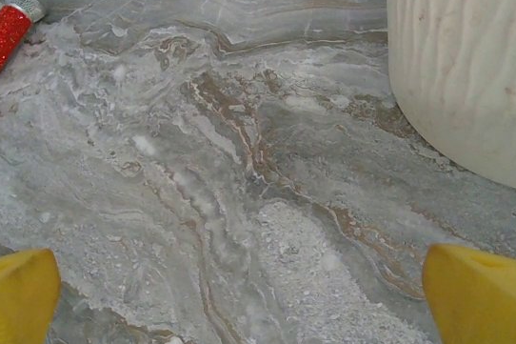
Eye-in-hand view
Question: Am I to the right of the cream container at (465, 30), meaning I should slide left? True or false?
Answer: false

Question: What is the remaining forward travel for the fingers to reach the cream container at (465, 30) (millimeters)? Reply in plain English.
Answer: Looking down the gripper's axis, the fingertips are behind the cream container at (465, 30) by 103 mm.

